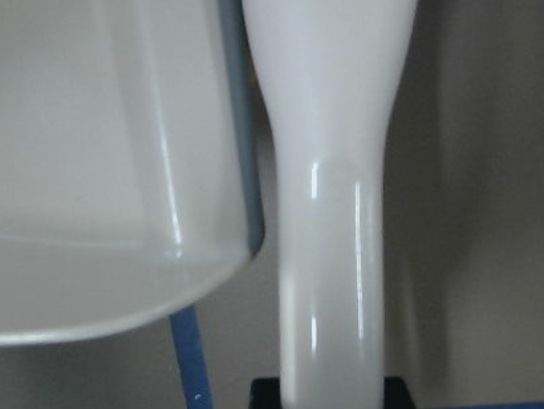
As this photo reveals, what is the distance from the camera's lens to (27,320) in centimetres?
21.0

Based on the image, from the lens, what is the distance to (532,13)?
0.177m

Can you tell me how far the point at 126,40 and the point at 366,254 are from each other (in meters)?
0.094

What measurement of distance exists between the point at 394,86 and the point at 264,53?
2.8 cm

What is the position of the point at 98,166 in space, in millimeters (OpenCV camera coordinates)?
(-51, -11, 183)

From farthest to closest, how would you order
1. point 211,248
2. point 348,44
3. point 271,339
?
point 271,339
point 211,248
point 348,44

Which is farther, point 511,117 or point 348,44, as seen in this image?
point 511,117

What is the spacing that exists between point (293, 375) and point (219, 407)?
0.347 feet

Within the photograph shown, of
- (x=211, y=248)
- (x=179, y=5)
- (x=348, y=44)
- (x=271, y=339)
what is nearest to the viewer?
(x=348, y=44)

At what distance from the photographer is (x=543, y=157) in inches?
7.39

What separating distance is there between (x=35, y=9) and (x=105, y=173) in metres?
0.050

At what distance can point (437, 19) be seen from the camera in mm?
180

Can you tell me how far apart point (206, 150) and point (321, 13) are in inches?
2.68

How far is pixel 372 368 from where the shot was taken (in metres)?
0.129

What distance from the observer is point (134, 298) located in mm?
205

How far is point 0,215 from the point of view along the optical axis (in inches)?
7.55

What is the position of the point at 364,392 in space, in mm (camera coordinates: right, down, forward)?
(19, 39, 129)

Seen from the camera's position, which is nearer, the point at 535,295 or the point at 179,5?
the point at 179,5

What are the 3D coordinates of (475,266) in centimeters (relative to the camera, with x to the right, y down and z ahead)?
(6.7, 2.0, 20.0)

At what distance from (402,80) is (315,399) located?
0.102 m

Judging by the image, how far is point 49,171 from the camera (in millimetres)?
186

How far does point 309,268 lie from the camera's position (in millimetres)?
128

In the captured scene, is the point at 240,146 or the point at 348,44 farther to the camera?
the point at 240,146
